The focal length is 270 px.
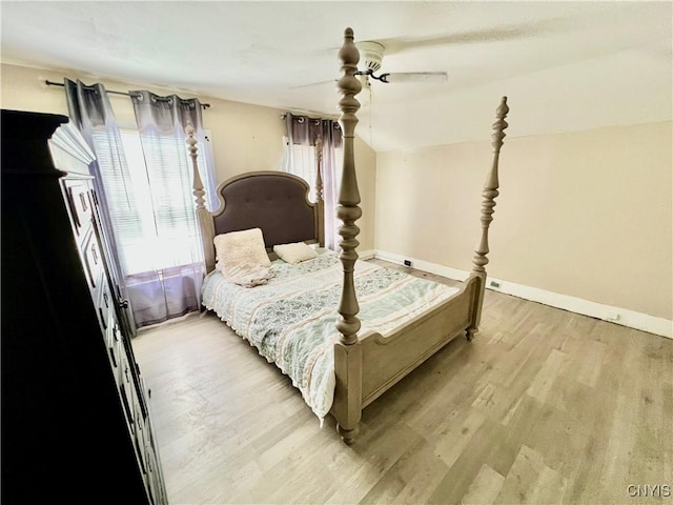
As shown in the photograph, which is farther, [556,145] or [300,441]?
[556,145]

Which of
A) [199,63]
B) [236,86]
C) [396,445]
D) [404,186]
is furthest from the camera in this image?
[404,186]

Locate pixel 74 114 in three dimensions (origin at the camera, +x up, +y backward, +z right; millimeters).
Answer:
(1099, -2172, -2084)

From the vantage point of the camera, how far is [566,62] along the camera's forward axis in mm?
2014

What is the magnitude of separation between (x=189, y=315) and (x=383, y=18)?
3140 millimetres

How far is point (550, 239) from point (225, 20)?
144 inches

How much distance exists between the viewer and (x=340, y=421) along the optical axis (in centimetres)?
158

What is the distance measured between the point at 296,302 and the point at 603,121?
334 centimetres

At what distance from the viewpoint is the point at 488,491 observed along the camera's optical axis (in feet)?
4.38

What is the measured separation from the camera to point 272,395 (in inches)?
77.0

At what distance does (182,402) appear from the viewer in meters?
1.90

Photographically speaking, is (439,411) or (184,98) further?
(184,98)

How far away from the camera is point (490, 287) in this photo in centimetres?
368

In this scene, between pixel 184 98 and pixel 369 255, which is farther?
pixel 369 255

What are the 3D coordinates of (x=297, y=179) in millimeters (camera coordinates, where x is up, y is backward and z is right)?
(942, -3525, -508)

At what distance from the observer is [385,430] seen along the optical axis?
167 cm

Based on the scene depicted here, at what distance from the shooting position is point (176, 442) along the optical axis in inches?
63.6

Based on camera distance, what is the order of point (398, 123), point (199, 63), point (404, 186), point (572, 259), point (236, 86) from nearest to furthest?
point (199, 63), point (236, 86), point (572, 259), point (398, 123), point (404, 186)

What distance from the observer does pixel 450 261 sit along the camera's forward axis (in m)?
4.08

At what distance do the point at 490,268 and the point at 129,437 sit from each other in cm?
395

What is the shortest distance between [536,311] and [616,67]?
2.30 m

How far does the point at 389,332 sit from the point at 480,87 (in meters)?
2.47

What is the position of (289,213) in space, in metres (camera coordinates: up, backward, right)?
(0.50, -3.49, -0.60)
